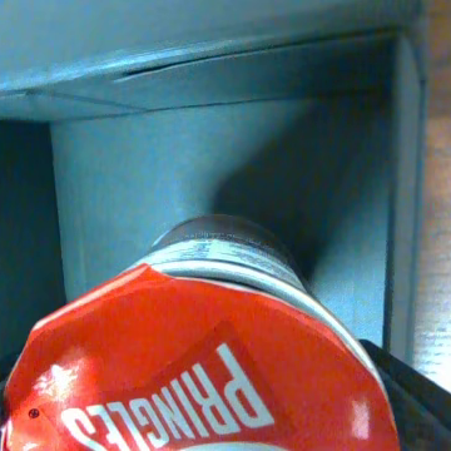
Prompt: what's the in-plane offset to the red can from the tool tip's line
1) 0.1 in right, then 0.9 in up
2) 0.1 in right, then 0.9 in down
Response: 1

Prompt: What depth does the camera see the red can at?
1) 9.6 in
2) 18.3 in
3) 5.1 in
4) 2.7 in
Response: 4

